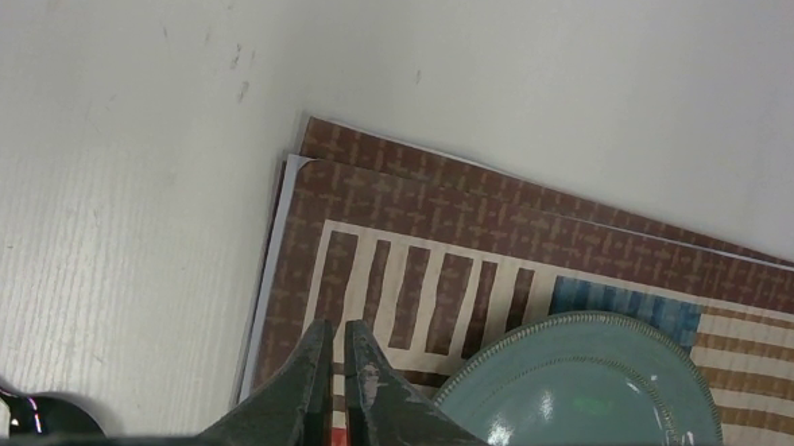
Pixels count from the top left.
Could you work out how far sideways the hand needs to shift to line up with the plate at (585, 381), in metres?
Right by 0.141 meters.
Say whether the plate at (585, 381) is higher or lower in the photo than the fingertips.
Lower.
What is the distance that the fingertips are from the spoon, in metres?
About 0.184 meters.
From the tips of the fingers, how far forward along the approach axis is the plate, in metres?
About 0.077 meters.
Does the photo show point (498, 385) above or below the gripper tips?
Below.
